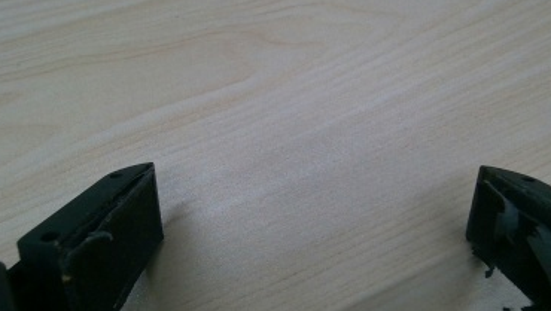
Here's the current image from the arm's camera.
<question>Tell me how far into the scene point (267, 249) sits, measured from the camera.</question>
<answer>~0.099 meters</answer>
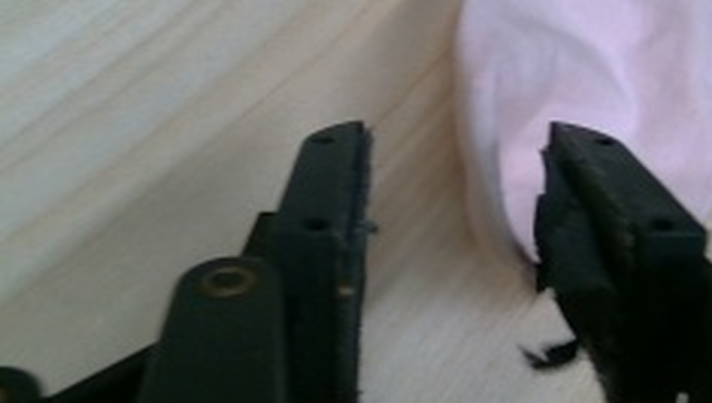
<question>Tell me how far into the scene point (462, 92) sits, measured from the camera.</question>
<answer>~0.108 meters</answer>
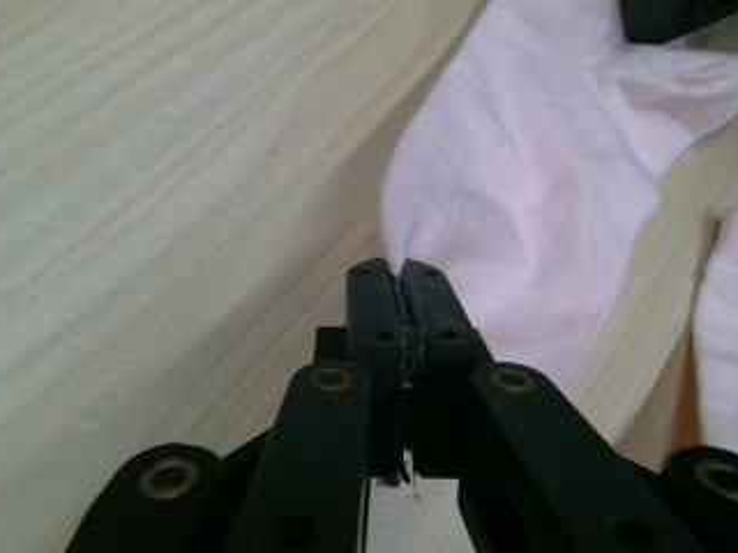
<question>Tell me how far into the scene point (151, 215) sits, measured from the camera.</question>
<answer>~0.123 meters</answer>
